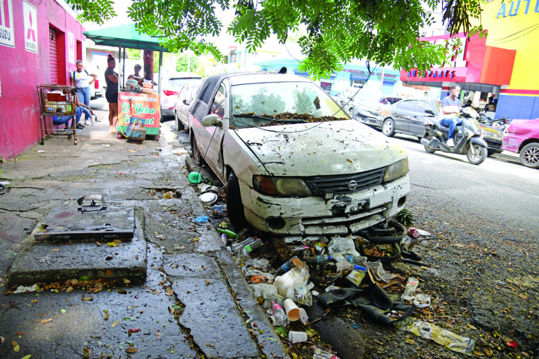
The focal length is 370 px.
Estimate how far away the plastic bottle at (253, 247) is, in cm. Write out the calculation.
Edges: (242, 254), (261, 240)
Physical span ≈ 23.7 cm
Span in the image = √((261 − 242)² + (254 − 240)²) = 24 px
Depth = focal length × physical span / span in the image = 370 × 23.7 / 24 = 365.4 cm
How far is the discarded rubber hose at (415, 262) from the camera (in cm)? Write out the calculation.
Edges: (401, 259), (430, 265)
Physical span ≈ 29.4 cm
Span in the image = √((430 − 401)² + (265 − 259)²) = 30 px
Depth = focal length × physical span / span in the image = 370 × 29.4 / 30 = 362.6 cm
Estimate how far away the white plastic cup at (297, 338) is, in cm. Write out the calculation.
Edges: (288, 336), (307, 338)
Physical span ≈ 13.2 cm
Span in the image = √((307 − 288)² + (338 − 336)²) = 19 px
Depth = focal length × physical span / span in the image = 370 × 13.2 / 19 = 257.1 cm
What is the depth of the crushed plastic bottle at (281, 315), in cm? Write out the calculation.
Edges: (272, 301), (284, 326)
Physical span ≈ 20.7 cm
Span in the image = √((284 − 272)² + (326 − 301)²) = 28 px
Depth = focal length × physical span / span in the image = 370 × 20.7 / 28 = 273.5 cm
